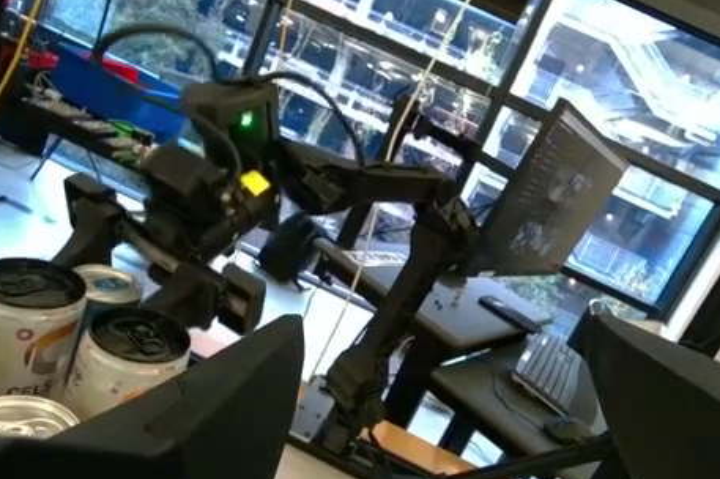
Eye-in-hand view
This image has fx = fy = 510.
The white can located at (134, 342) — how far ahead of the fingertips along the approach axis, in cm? 15.0
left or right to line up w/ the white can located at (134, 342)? left
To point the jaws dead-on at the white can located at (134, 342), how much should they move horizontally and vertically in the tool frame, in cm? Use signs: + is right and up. (-15.7, -9.2)
